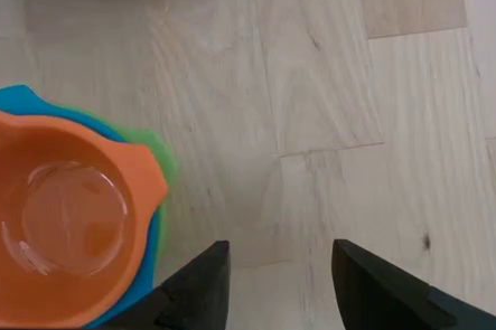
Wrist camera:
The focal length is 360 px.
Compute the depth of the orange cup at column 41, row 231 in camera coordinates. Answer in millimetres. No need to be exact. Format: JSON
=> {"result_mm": 131}
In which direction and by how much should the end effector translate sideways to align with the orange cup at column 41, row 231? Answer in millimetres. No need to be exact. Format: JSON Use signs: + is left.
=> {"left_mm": 85}
